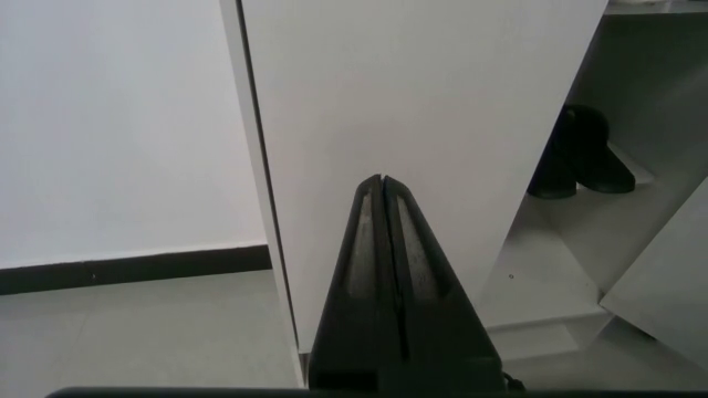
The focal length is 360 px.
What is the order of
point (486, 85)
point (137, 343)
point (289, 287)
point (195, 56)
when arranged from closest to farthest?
point (486, 85)
point (289, 287)
point (195, 56)
point (137, 343)

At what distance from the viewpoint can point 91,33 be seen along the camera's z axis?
432mm

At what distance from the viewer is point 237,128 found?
1.756 feet

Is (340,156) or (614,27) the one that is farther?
(614,27)

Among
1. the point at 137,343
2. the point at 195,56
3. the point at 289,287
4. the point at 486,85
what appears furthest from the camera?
the point at 137,343

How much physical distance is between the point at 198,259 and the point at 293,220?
1.528ft

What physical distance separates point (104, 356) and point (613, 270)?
820 millimetres

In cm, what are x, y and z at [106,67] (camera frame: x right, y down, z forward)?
(-31.3, -17.0, 45.9)

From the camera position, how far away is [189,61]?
1.533ft

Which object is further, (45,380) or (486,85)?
(45,380)

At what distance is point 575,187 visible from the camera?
1.368 ft

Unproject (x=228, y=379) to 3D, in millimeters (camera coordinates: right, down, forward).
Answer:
(-201, 288, 583)

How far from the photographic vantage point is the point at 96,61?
17.79 inches

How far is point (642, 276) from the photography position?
0.474 m

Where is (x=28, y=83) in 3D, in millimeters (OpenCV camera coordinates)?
(-411, -150, 459)

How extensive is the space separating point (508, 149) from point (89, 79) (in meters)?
0.508

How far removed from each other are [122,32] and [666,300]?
0.757 m

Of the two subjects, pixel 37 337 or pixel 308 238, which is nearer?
pixel 308 238

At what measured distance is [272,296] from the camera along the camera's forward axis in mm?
684

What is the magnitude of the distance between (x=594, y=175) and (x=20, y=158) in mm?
774

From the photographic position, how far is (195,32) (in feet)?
1.465

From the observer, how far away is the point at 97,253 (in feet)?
2.141

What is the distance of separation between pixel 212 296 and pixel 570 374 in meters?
0.645
